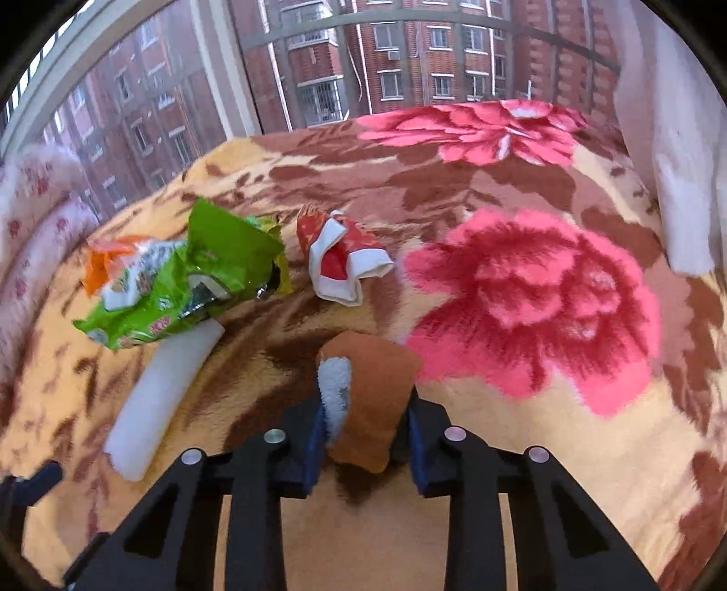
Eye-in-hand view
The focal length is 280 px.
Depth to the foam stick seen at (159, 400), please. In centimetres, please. 12.1 cm
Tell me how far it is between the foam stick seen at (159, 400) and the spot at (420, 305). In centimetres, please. 16.0 cm
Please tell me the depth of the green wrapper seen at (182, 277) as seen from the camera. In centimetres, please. 11.8 cm
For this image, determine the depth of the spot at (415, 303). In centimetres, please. 15.6 cm
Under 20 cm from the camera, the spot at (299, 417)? Yes
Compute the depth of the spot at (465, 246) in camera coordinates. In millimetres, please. 177 mm
